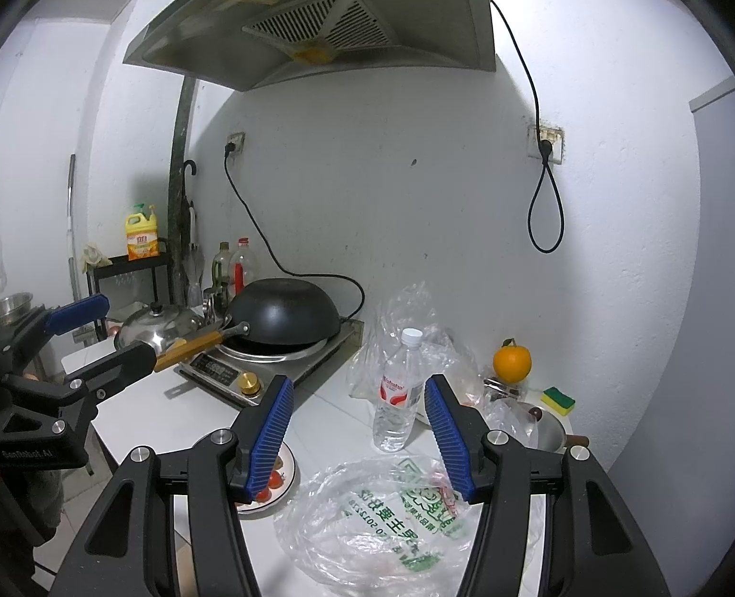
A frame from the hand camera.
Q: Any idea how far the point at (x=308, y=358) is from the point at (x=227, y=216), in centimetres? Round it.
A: 70 centimetres
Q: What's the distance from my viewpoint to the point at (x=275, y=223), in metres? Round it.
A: 0.90 metres
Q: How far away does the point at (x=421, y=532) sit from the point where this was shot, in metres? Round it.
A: 0.31 metres
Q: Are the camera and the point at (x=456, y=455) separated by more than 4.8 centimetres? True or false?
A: true
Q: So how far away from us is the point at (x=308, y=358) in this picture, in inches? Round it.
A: 24 inches
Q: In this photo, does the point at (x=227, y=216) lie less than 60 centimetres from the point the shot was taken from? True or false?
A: false
